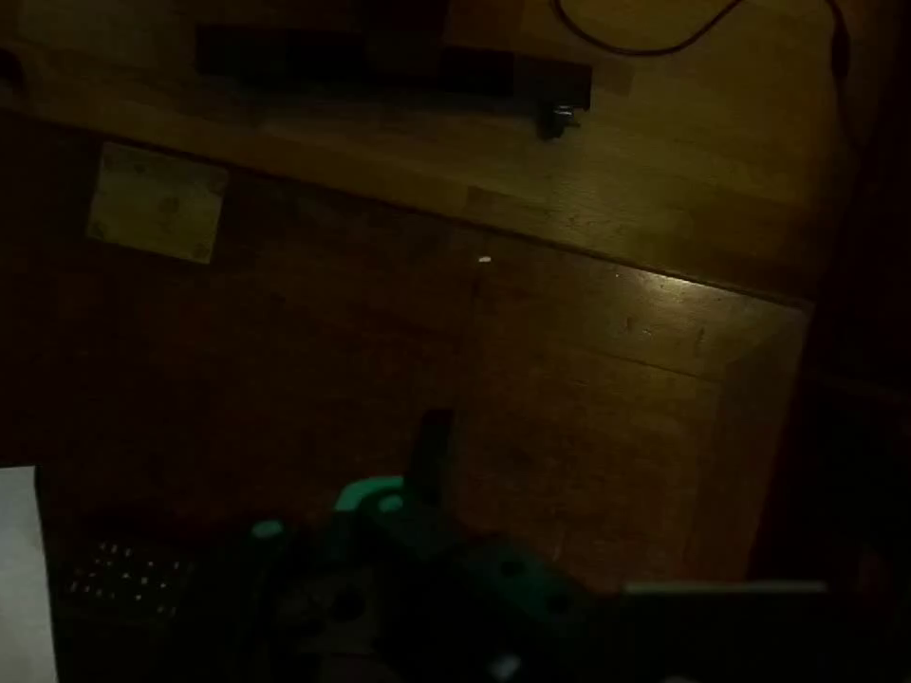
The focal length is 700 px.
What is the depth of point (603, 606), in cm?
8.6
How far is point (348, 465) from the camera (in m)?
0.504
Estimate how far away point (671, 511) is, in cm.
54.3
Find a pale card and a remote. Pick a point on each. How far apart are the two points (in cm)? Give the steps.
Pale card: at (158, 203), depth ≈ 46.2 cm
Remote: at (128, 580), depth ≈ 47.8 cm
Difference across the image ≈ 25.7 cm
Depth difference = 47.8 - 46.2 = 1.6 cm
Total distance = √(difference across the image² + depth difference²) = √(25.7² + 1.6²) = 25.7 cm
